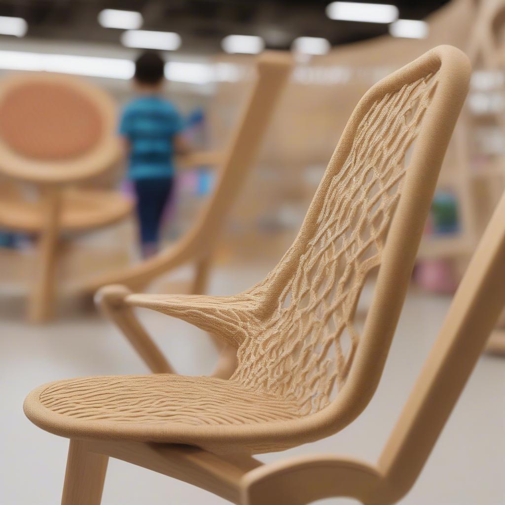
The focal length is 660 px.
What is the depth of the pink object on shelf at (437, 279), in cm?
279.5
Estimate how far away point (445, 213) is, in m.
2.635
